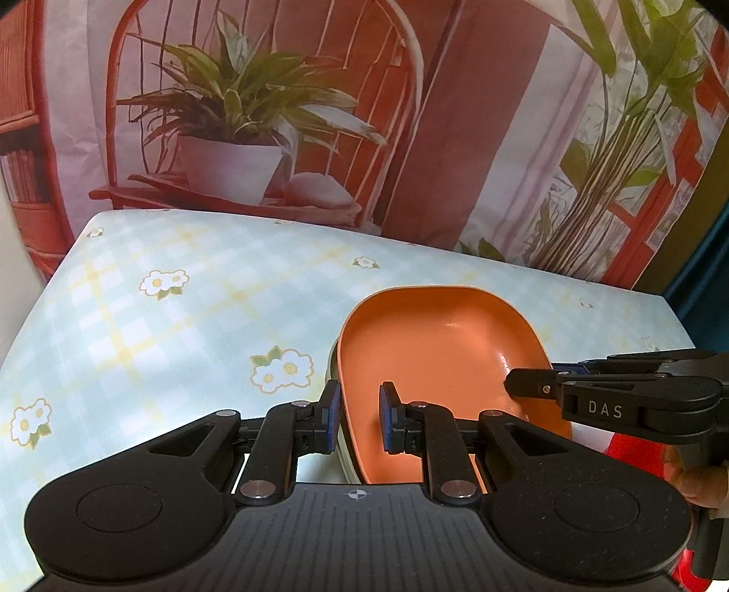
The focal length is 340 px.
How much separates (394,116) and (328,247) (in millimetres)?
171

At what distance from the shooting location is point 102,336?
0.214 meters

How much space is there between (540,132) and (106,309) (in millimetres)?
504

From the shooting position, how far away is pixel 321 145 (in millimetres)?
372

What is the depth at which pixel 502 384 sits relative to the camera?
0.686 feet

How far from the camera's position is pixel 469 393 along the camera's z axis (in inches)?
7.82

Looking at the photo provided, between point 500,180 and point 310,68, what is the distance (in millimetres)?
273

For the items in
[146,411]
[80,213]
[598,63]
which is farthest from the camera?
[80,213]

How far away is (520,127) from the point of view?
0.342 metres

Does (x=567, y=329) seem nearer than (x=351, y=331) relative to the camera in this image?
No

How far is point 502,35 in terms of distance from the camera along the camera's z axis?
0.258 m

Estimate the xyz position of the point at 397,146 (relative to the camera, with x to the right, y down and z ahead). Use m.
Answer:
(0.046, -0.192, 0.376)

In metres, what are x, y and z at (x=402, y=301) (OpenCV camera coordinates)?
(0.026, -0.003, 0.205)

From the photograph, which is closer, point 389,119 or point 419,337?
point 419,337

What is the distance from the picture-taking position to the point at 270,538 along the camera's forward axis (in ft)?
0.152

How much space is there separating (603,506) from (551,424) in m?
0.154

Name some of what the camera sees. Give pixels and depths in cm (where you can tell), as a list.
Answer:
- pale cream-green dish (333, 364)
- table (137, 319): 23.4 cm
- orange dish (438, 355): 20.9 cm

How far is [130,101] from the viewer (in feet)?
0.999
